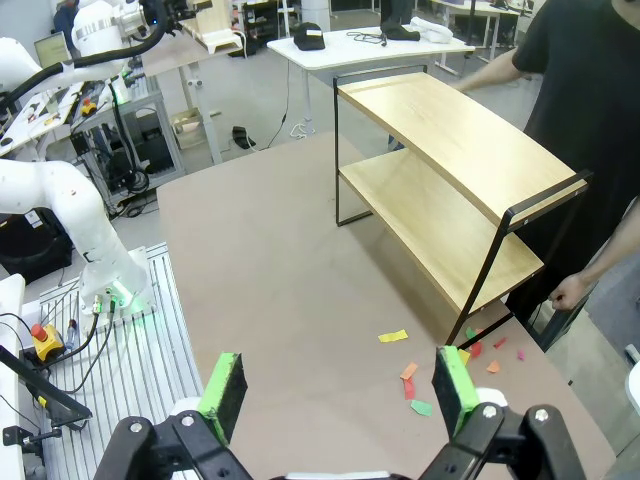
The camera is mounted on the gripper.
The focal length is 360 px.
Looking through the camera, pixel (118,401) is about 70.0 centimeters away.
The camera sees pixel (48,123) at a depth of 166.2 centimeters.
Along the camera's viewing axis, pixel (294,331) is 66.5 centimeters out.
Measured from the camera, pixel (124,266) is 84.2 centimeters away.
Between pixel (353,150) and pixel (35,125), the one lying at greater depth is pixel (35,125).
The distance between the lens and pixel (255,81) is 358.5 centimeters.
